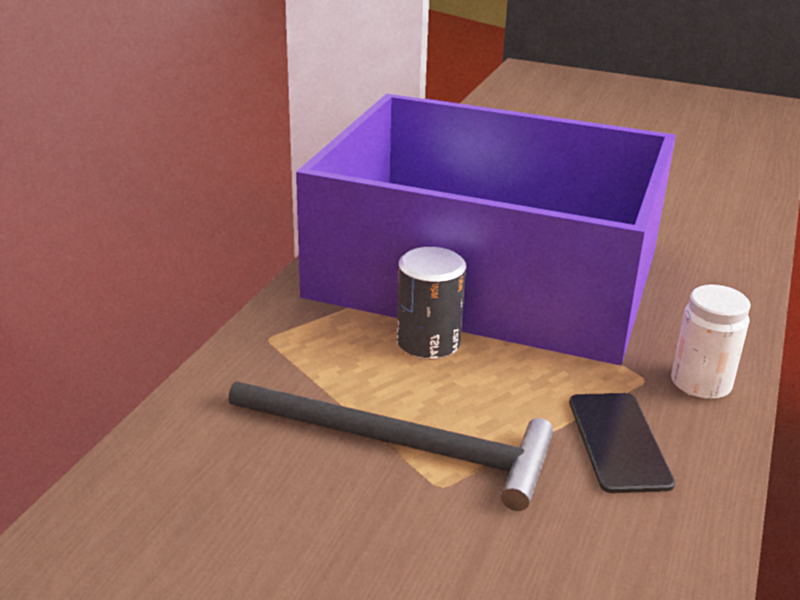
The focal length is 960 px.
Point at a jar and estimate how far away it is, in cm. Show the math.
Location: (710, 341)
Edges: (696, 397), (723, 286)
Size in pixels = √((723 - 696)² + (397 - 286)²) = 114 px
Physical size ≈ 12.2 cm
Depth = focal length × physical size / size in pixels = 960 × 12.2 / 114 = 102.7 cm
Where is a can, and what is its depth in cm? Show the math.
Location: (430, 302)
Edges: (427, 359), (433, 247)
Size in pixels = √((433 - 427)² + (359 - 247)²) = 112 px
Physical size ≈ 12.6 cm
Depth = focal length × physical size / size in pixels = 960 × 12.6 / 112 = 108.0 cm
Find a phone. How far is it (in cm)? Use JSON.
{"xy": [620, 443], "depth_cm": 96.2}
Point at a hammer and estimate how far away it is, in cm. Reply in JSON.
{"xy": [414, 436], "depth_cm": 94.4}
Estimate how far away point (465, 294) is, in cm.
111.9
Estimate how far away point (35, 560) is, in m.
0.822
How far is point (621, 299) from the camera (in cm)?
105.3
